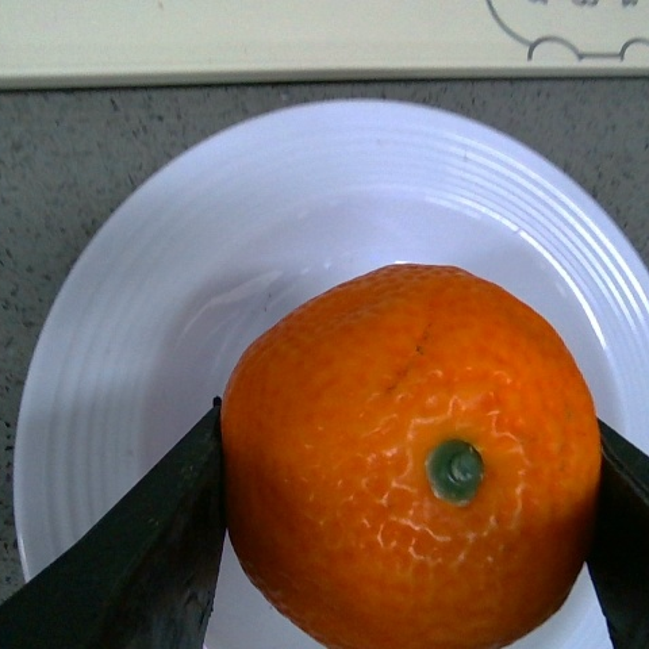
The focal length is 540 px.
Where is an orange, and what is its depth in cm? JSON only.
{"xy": [409, 459], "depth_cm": 7.3}
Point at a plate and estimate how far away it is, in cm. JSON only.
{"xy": [306, 231], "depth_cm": 17.3}
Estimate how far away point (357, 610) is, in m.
0.074
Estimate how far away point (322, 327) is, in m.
0.085
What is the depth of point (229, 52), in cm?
20.0
